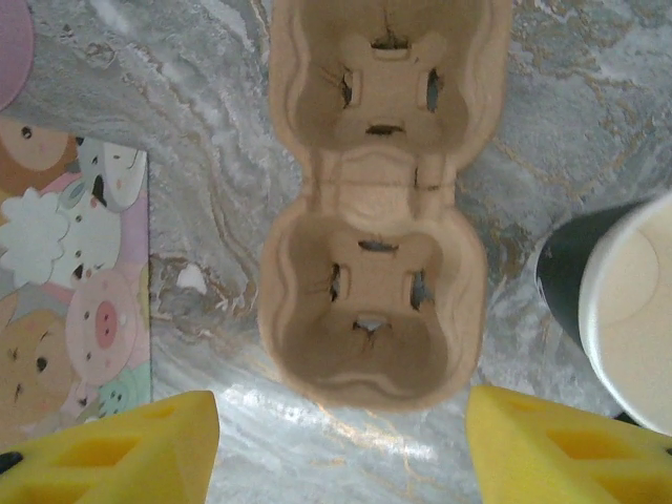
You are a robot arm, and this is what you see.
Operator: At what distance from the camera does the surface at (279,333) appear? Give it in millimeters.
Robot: 203
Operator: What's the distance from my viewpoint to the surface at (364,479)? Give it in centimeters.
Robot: 26.0
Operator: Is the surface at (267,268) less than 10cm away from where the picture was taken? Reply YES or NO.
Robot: NO
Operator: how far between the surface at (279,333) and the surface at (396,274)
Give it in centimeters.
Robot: 7.2
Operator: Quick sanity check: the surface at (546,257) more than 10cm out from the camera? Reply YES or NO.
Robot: YES
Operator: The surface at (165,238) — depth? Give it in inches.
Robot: 10.7
